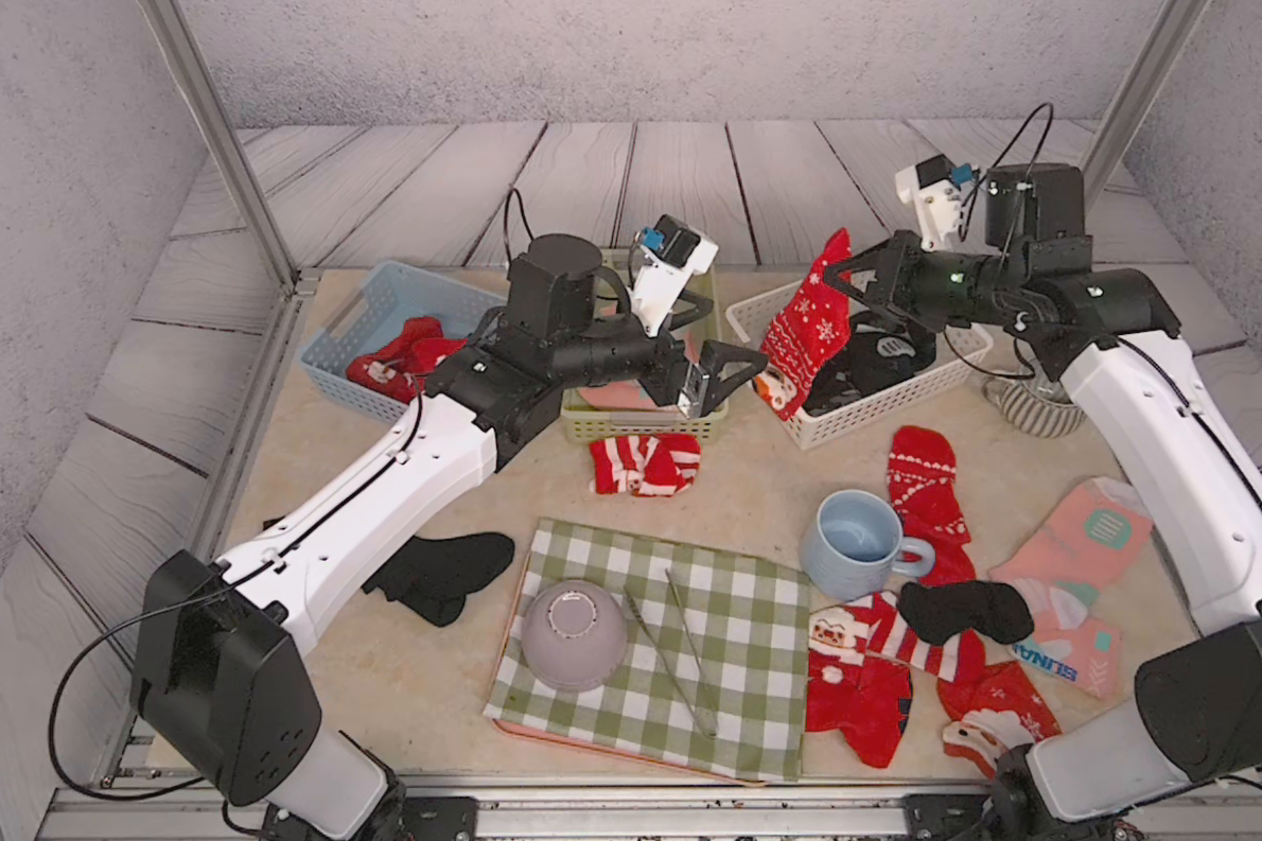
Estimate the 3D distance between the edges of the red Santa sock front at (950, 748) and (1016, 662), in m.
0.124
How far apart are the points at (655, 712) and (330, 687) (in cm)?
34.4
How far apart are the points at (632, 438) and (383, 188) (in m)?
0.524
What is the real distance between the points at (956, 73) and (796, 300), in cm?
46.0
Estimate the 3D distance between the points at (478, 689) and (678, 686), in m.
0.208
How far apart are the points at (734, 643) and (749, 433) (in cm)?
27.7
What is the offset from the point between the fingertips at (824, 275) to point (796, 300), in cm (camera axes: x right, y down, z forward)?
-1.8, 2.3, 3.6
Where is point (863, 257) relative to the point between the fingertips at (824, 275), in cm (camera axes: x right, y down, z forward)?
2.5, -1.4, -3.9
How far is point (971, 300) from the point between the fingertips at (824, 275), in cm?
15.5
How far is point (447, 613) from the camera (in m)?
0.877
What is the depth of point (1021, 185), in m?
0.573
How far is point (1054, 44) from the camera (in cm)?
99.7
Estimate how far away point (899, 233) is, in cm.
66.4
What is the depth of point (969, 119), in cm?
108.0
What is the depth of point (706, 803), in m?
0.776
